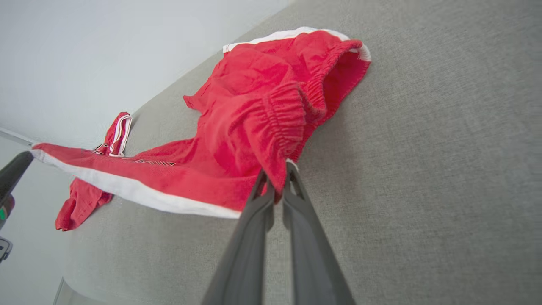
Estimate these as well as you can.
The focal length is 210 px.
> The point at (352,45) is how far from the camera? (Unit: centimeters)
Close to 18.3 centimeters.
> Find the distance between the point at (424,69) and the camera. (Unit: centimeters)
It's roughly 16.5 centimeters from the lens.
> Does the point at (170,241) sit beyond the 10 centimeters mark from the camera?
yes
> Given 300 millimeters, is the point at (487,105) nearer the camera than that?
yes
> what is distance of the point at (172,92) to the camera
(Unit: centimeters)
Close to 44.2 centimeters.
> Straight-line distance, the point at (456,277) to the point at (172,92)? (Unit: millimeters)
Around 496 millimeters, point to point.
